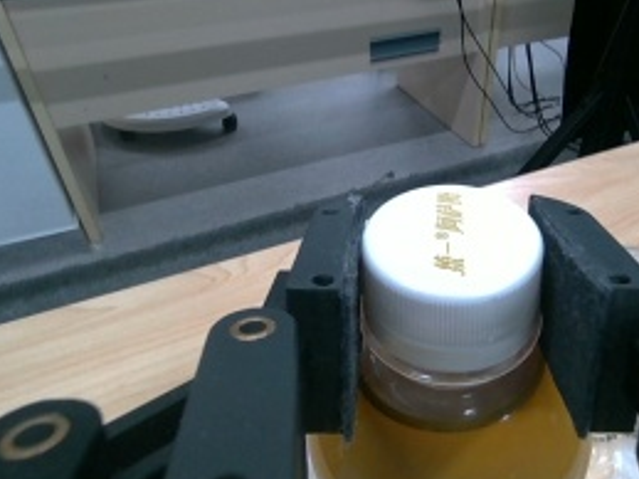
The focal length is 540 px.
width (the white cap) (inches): 1.1
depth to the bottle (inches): 3.4
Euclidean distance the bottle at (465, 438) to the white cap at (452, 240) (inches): 1.3
